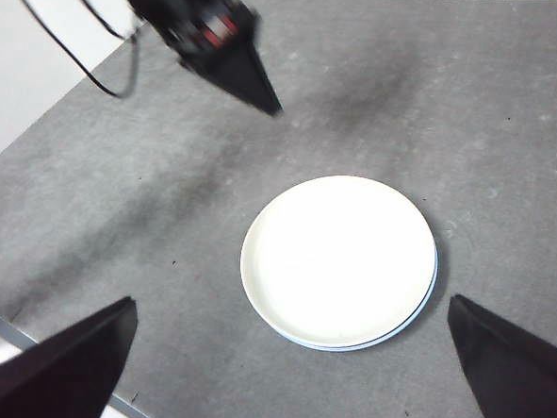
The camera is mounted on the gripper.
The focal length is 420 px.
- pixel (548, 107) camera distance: 53.0 centimetres.
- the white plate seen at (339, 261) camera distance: 46.6 centimetres.
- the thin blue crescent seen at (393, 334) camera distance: 38.5 centimetres.
